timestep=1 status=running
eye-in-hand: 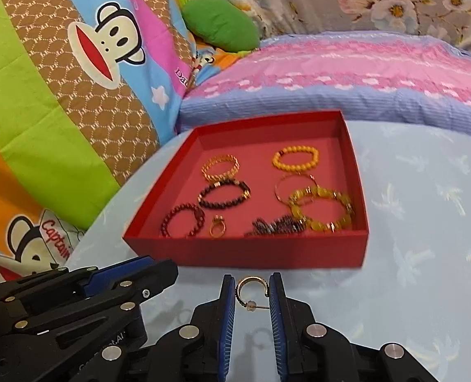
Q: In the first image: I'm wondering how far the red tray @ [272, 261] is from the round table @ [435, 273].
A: 15.7 cm.
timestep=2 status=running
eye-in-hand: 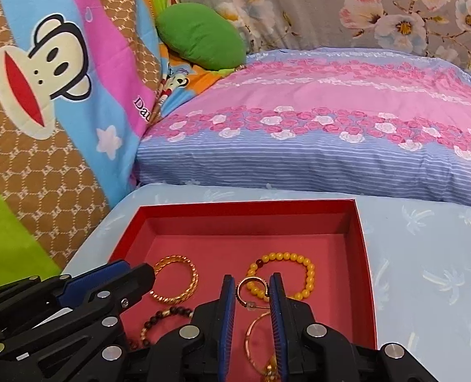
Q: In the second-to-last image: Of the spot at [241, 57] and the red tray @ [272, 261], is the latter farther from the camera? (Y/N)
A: N.
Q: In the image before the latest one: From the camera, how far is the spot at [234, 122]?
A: 39.9 cm.
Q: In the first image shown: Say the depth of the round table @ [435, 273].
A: 16.8 cm.
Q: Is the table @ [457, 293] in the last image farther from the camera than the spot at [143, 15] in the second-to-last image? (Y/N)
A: N.
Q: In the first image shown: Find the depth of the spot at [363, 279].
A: 19.2 cm.
